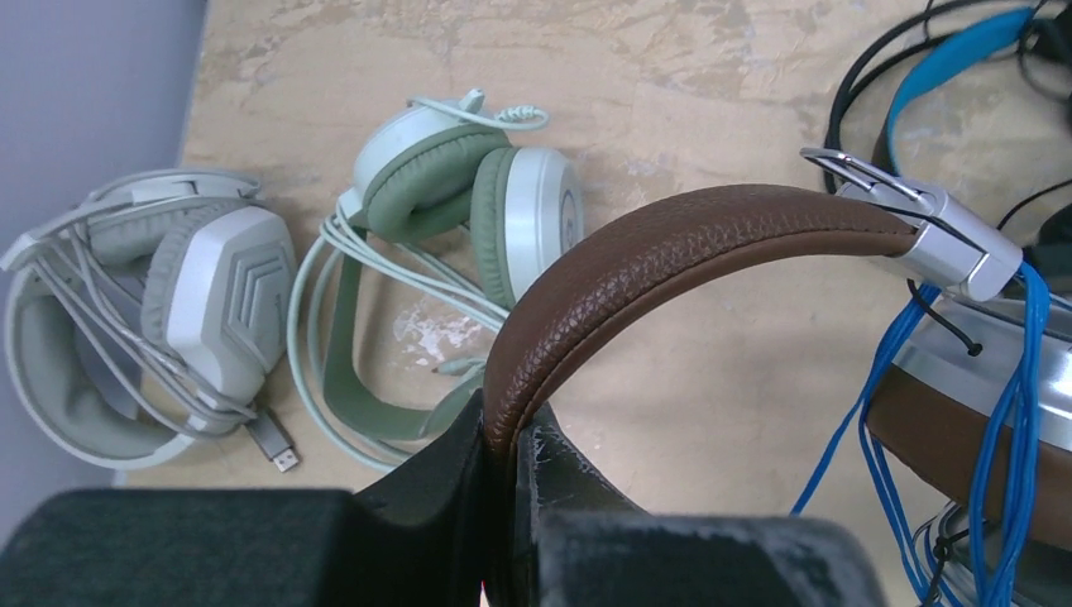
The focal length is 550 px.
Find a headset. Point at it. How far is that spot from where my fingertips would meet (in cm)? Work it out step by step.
Where the fingertips would meet: pixel (515, 400), depth ≈ 14.8 cm
Headset: pixel (172, 230), depth ≈ 30.8 cm
Forward = object depth - fingertip depth = 30.8 - 14.8 = 16.0 cm
Right of the fingertips ≈ -20.5 cm
Down from the fingertips ≈ -6.9 cm
Straight-line distance = sqrt(forward^2 + right^2 + down^2) = sqrt(16.0^2 + (-20.5)^2 + (-6.9)^2) = 26.9 cm
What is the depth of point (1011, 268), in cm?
11.3
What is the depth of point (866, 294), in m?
0.34
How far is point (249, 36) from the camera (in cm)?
45.3
